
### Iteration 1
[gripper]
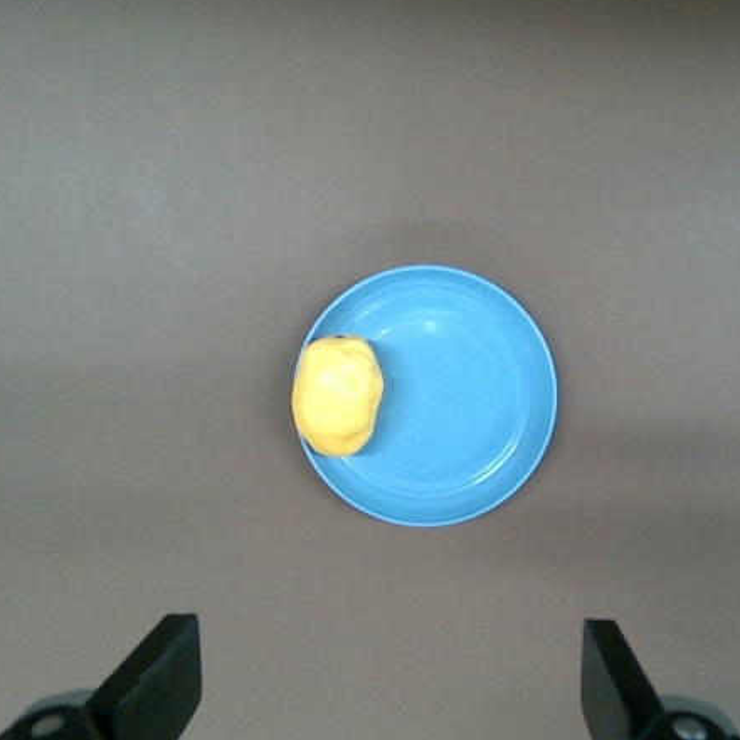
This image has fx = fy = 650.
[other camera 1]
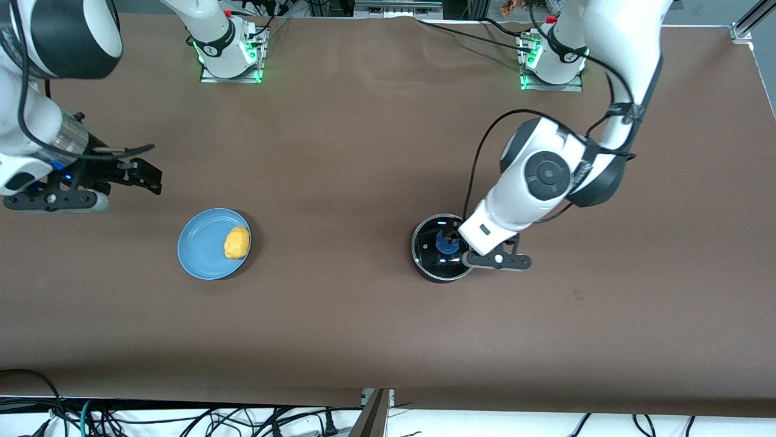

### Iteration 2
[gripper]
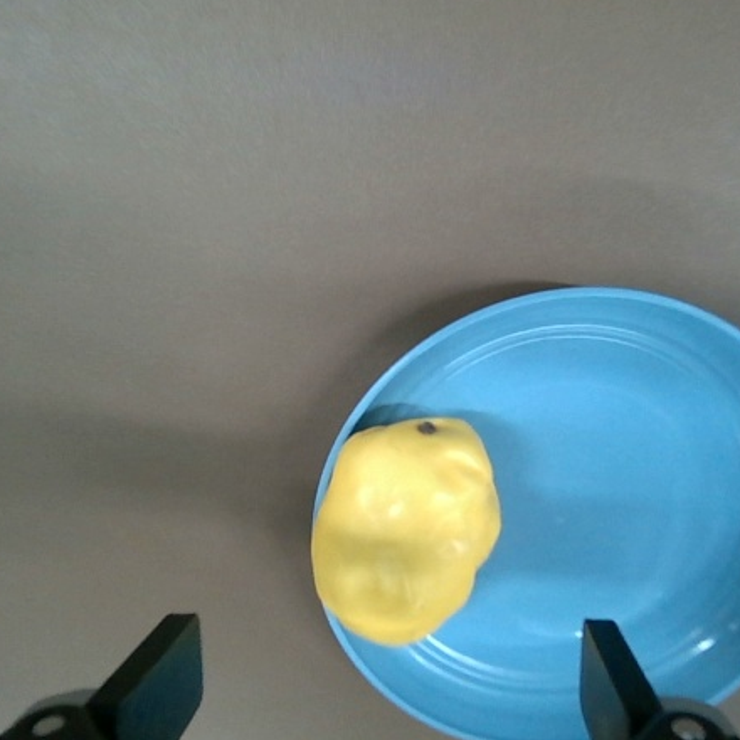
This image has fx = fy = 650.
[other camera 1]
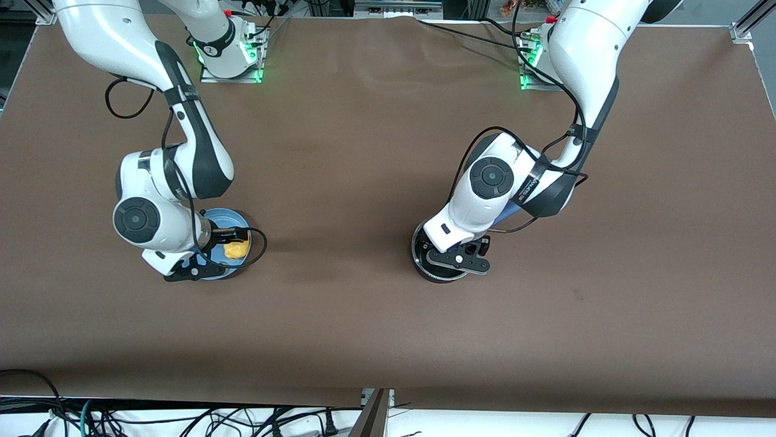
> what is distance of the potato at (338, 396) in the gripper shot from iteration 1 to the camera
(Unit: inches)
17.8 inches
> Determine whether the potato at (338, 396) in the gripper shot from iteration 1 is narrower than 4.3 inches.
yes
